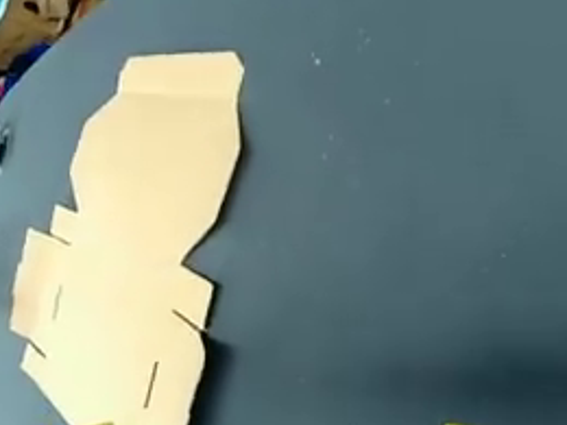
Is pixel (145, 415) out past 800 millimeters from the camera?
No
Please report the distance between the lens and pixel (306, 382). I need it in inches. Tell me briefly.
In camera coordinates, pixel (306, 382) has a depth of 10.8 inches.
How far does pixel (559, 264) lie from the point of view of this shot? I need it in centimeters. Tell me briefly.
In this image, the depth of pixel (559, 264) is roughly 20.5 centimeters.
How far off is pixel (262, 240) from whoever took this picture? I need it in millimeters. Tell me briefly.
Along the camera's viewing axis, pixel (262, 240) is 317 millimeters out.
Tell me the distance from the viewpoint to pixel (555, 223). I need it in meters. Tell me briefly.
In camera coordinates, pixel (555, 223) has a depth of 0.211 meters.
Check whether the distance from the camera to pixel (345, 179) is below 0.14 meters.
No
